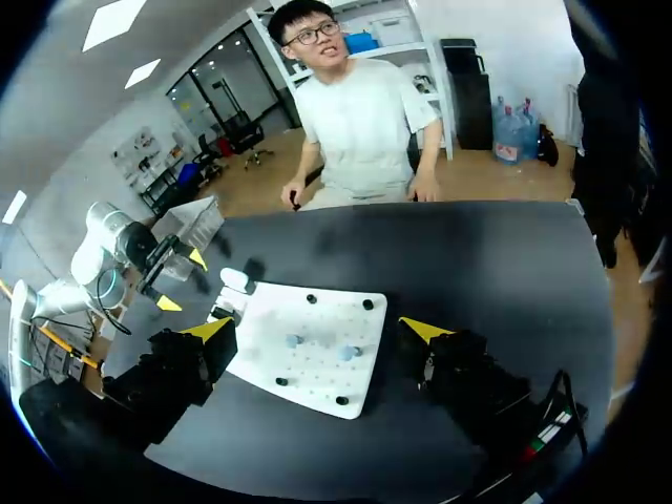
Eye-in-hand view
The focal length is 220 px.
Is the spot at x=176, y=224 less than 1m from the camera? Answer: Yes
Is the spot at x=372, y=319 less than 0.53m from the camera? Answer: Yes
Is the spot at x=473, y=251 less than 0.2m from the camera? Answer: No
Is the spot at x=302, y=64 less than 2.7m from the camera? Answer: Yes
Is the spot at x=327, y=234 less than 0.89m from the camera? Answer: Yes
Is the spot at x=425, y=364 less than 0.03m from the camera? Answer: No
